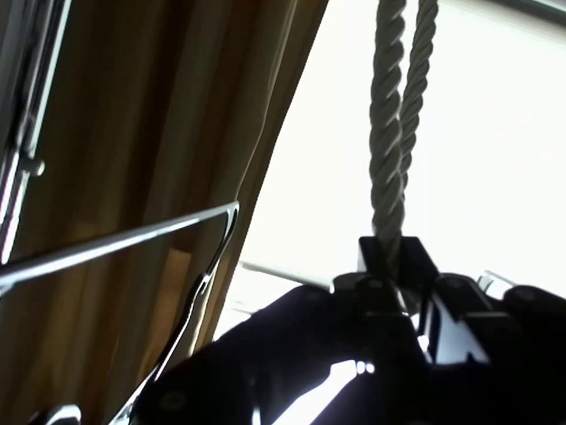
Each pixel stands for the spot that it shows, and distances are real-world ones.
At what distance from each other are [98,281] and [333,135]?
2.122ft

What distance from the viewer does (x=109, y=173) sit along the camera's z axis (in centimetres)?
92.5

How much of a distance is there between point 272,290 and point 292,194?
0.271 metres

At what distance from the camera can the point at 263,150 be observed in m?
0.995

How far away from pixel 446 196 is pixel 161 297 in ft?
2.572

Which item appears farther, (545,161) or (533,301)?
(545,161)

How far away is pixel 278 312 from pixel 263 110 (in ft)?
2.821

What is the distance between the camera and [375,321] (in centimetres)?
9.9

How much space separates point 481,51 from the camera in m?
1.120

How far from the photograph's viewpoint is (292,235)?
1.127 m

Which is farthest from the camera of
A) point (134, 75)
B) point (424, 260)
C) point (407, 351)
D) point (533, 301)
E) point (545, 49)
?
point (545, 49)

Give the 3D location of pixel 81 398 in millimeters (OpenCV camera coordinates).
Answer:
(-442, 409, 980)

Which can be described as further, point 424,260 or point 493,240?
point 493,240

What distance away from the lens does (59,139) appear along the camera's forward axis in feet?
3.100

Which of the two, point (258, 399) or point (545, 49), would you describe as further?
point (545, 49)

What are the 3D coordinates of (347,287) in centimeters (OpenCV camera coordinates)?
(2.0, 2.3, 13.2)

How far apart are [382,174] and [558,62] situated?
1245 millimetres

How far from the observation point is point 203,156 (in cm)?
94.7

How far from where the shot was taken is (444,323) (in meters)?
0.116

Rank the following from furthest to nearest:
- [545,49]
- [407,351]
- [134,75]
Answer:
1. [545,49]
2. [134,75]
3. [407,351]

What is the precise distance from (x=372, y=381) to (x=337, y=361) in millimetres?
43

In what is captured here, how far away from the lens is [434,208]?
46.16 inches

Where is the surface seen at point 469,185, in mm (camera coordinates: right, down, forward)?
(514, -75, 1164)
